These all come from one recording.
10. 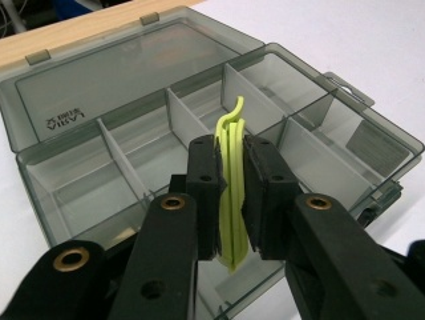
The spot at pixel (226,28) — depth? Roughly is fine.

27 centimeters

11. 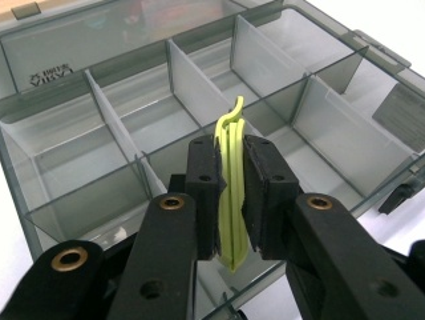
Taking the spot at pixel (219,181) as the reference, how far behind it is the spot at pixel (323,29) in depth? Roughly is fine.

10 centimeters

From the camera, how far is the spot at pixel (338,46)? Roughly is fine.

18 centimeters

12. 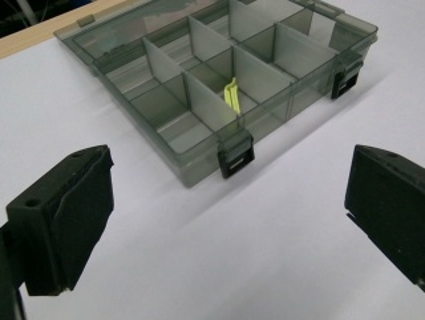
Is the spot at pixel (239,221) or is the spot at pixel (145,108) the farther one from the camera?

the spot at pixel (145,108)

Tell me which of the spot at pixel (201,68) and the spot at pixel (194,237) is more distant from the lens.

the spot at pixel (201,68)

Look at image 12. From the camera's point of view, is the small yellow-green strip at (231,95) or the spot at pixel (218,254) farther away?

the small yellow-green strip at (231,95)

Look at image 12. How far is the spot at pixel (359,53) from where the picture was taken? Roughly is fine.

22 centimeters

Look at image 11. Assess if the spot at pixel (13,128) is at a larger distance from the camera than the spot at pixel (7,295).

yes

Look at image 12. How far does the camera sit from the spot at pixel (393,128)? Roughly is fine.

22 centimeters

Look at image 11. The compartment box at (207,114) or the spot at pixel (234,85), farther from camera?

the spot at pixel (234,85)

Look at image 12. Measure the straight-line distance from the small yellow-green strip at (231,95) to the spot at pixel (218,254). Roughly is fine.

13 centimeters

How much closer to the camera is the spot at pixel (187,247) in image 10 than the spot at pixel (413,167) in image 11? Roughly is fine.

7 centimeters

